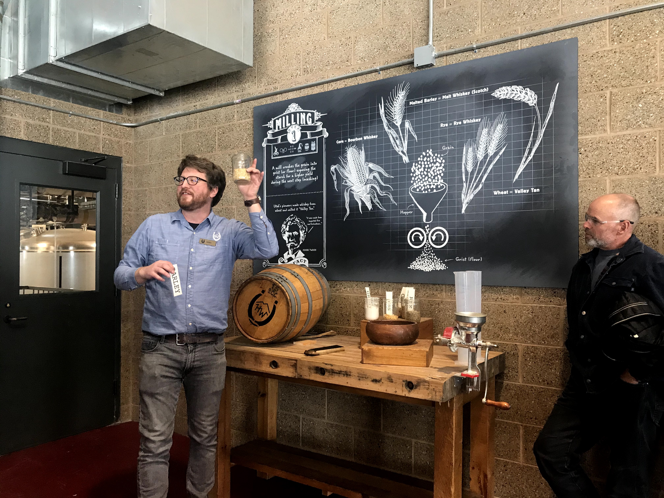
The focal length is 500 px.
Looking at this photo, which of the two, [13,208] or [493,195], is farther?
[13,208]

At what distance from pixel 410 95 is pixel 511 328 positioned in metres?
1.50

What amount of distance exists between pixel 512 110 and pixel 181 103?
2772mm

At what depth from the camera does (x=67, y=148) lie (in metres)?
4.20

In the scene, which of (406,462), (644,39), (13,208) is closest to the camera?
(644,39)

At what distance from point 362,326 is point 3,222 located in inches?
117

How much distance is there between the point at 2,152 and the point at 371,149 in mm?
2816

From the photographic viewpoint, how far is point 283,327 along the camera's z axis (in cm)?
269

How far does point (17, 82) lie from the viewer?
3.91 meters

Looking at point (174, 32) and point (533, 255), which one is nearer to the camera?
point (533, 255)

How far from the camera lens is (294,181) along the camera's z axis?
11.7ft

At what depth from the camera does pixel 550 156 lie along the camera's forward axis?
263cm

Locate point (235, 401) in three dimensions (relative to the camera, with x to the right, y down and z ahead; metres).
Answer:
(-0.75, 1.19, 3.91)

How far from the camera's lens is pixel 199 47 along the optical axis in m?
3.39

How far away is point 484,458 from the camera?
2.64 metres

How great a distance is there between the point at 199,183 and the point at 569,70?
2.03 meters

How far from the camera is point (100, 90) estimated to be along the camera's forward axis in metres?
4.26

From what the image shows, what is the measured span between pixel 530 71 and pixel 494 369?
1.59 meters

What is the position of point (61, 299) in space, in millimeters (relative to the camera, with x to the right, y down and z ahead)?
(-2216, 410, 4102)

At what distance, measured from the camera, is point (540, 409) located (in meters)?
2.68

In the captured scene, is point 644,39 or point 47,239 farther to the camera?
point 47,239

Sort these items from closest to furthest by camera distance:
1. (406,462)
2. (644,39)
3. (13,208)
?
(644,39) → (406,462) → (13,208)

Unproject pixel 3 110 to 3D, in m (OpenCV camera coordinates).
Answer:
(-2.48, -1.05, 3.79)
